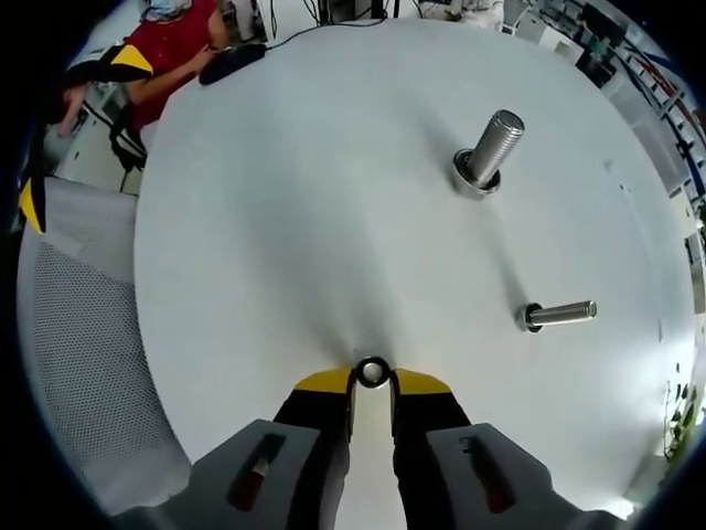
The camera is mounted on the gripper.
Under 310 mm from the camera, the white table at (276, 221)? yes
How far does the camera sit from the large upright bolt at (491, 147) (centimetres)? 10.4 cm
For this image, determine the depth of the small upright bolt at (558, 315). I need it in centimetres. 9.3 cm
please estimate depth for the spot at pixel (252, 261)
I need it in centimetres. 14.2 cm
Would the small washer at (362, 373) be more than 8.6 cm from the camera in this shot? yes
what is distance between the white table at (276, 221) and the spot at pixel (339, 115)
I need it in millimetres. 110 mm
